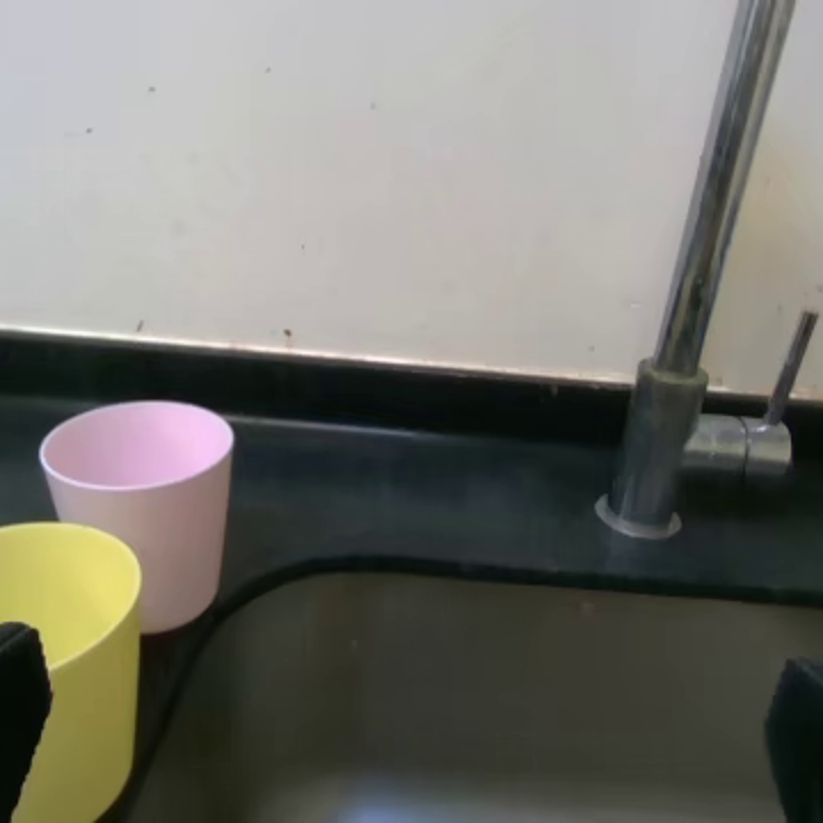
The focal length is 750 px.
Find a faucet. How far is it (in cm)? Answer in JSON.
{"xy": [677, 437], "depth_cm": 40.2}
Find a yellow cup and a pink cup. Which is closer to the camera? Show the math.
Yellow cup: pixel (49, 574), depth ≈ 26.1 cm
Pink cup: pixel (140, 456), depth ≈ 33.6 cm
Comparison: 26.1 < 33.6
Answer: yellow cup
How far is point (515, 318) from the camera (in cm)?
48.2
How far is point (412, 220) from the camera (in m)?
0.457
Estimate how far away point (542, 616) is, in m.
0.383
